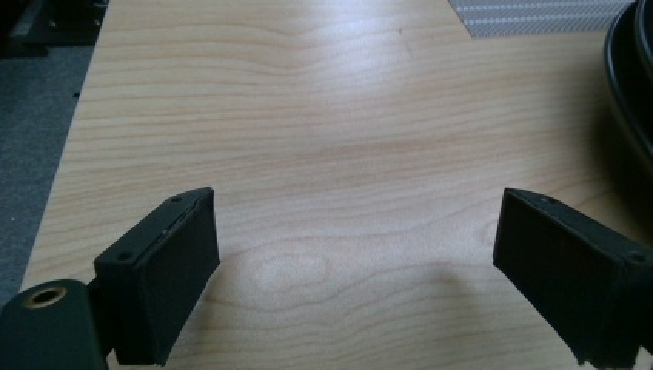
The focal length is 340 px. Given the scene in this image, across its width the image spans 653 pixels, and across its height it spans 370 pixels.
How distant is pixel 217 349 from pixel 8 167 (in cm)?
106.4

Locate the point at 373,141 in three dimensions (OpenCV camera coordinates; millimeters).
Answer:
(19, -18, 135)

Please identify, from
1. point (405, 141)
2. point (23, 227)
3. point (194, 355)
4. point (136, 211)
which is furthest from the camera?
point (23, 227)

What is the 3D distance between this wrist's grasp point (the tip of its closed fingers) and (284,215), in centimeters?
2.5

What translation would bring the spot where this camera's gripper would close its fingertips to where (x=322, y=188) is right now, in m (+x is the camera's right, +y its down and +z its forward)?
(-0.011, -0.006, 0.009)

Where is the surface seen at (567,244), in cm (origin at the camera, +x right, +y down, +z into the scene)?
(5.0, 1.2, 6.9)

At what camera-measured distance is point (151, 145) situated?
0.417ft

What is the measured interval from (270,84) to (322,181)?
5.5cm

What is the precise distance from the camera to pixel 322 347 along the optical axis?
0.095 m

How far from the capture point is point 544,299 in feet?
0.249

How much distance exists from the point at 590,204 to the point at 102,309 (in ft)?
0.513

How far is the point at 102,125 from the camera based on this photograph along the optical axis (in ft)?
0.429

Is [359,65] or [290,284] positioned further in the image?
[359,65]

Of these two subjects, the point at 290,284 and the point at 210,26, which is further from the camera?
the point at 210,26

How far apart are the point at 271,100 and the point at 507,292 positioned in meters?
0.113

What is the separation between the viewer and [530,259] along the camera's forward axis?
80 mm

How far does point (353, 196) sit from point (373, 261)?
0.081ft

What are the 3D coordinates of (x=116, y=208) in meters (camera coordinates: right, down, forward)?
(-0.071, 0.008, 0.113)

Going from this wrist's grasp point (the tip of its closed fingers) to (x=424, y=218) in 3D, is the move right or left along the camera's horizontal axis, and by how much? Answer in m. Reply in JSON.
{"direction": "right", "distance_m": 0.025}

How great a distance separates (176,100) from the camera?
14.0cm

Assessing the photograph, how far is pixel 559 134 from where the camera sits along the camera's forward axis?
5.65 inches

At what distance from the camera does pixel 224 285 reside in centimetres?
10.2

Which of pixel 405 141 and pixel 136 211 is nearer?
pixel 136 211

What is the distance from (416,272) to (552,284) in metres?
0.041

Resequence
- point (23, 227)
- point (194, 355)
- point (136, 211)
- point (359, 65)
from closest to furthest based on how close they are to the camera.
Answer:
point (194, 355) < point (136, 211) < point (359, 65) < point (23, 227)

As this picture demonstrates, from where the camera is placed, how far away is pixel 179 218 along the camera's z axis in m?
0.074

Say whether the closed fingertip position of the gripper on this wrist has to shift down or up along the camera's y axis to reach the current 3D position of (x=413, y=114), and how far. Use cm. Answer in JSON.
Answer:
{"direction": "up", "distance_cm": 3.8}
